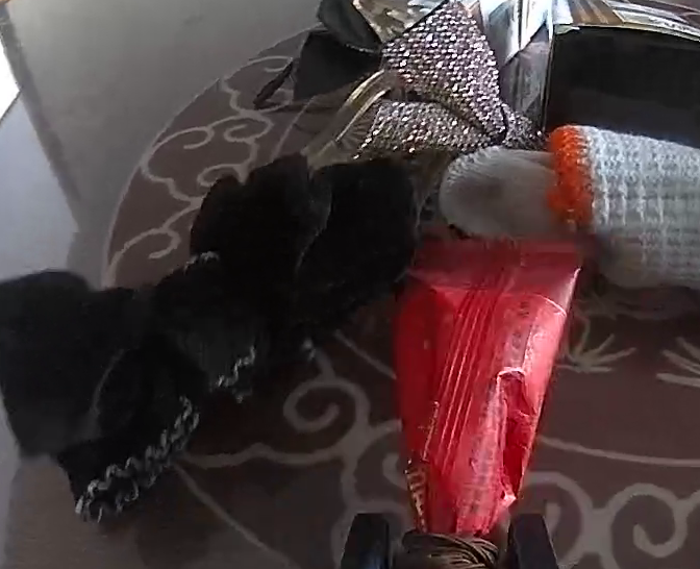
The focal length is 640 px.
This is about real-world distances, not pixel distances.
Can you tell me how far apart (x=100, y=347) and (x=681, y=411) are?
0.163m

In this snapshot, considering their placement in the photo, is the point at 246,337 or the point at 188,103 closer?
the point at 246,337

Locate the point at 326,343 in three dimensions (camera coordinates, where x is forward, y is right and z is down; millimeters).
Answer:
(202, -7, 18)

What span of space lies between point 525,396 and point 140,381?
0.094 m

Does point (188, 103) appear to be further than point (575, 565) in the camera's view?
Yes

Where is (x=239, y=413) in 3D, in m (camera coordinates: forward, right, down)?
(0.189, -0.034, 0.038)

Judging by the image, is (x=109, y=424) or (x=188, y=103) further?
(x=188, y=103)

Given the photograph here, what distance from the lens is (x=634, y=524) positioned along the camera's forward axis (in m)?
0.149

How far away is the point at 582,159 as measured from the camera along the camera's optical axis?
0.171 meters

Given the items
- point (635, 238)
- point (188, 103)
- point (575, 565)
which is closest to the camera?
point (575, 565)

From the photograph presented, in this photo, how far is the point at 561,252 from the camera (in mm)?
175

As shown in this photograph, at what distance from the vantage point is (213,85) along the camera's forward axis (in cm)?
33.0

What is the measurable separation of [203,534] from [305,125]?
0.623ft

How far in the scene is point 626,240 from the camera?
6.65 inches

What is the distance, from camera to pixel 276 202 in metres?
0.172

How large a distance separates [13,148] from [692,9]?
43.4 centimetres

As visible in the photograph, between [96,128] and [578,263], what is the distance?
0.262 metres

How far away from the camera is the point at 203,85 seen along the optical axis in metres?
0.332

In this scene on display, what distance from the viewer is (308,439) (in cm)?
18.0

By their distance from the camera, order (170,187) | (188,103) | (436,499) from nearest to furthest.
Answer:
(436,499) < (170,187) < (188,103)

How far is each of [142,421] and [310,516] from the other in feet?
0.169

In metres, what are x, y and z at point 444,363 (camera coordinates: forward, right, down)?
(0.148, 0.022, 0.018)

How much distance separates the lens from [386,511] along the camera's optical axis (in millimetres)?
162
